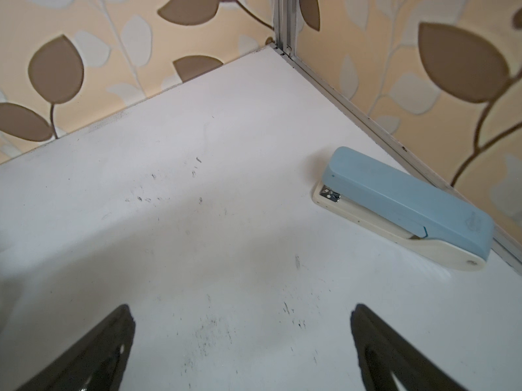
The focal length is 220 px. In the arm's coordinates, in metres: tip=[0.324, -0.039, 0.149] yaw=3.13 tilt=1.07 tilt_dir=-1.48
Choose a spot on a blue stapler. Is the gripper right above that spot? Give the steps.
Blue stapler: pixel (403, 207)
Going straight down, the gripper lands at: (267, 338)
Gap right in the picture ≈ 0.130 m
Gap up in the picture ≈ 0.090 m
Picture right, in the arm's axes = (cos(yaw), sin(yaw)) = (cos(3.13), sin(3.13)) = (-1.000, 0.012)
Picture up, in the arm's axes = (-sin(yaw), cos(yaw)) = (-0.012, -1.000)
Move = gap right * picture right + gap up * picture up = 0.130 * (-1.000, 0.012) + 0.090 * (-0.012, -1.000) = (-0.131, -0.088) m
New position = tip + move = (0.324, -0.039) + (-0.131, -0.088) = (0.193, -0.127) m
Distance to move = sqrt((-0.131)^2 + (-0.088)^2) = 0.158 m
Lined up (within 0.02 m)? 0.158 >= 0.02, so no
